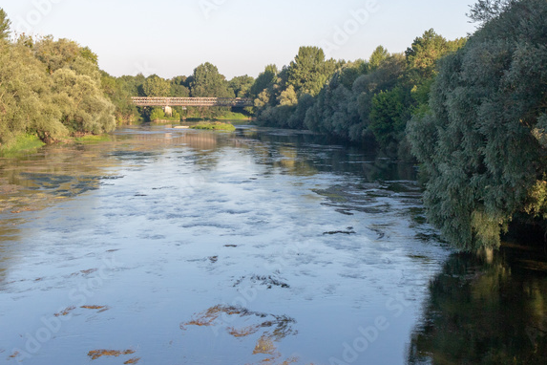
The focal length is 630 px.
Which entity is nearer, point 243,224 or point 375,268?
point 375,268

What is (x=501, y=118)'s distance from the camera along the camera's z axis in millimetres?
23768

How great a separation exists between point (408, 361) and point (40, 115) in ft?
215

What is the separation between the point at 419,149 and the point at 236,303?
16.7 metres

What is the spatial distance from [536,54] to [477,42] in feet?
18.1

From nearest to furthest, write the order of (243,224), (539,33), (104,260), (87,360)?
(87,360), (539,33), (104,260), (243,224)

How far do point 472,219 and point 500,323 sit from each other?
803 cm

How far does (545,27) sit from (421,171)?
24309mm

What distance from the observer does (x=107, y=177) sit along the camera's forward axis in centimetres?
5444

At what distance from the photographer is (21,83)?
69341 mm

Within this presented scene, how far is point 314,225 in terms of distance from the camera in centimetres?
3485

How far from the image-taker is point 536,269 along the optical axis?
2583 cm

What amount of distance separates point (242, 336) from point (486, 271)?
12.0 m

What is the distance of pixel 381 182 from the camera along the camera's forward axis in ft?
170

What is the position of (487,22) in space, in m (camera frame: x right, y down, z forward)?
(9.93, -7.42, 28.27)

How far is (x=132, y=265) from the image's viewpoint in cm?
2679

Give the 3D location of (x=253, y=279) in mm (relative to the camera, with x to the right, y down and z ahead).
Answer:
(-755, 3772, 24782)

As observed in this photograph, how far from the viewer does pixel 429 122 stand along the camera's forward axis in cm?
3345

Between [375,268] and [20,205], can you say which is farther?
[20,205]

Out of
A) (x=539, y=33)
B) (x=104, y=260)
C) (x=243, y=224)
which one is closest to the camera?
(x=539, y=33)

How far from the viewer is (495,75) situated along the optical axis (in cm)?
2441

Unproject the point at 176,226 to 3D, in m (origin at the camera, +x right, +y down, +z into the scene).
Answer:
(-5.26, 2.39, 34.63)

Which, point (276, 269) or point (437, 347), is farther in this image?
point (276, 269)
